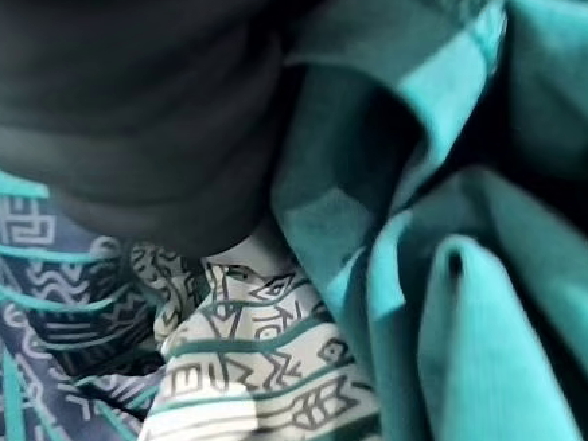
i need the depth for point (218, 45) approximately 64 millimetres
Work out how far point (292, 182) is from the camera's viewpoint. approximately 74 millimetres
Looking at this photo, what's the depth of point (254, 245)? approximately 83 millimetres
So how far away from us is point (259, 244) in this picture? approximately 83 millimetres
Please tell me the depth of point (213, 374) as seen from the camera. approximately 86 millimetres
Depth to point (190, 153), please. approximately 70 millimetres
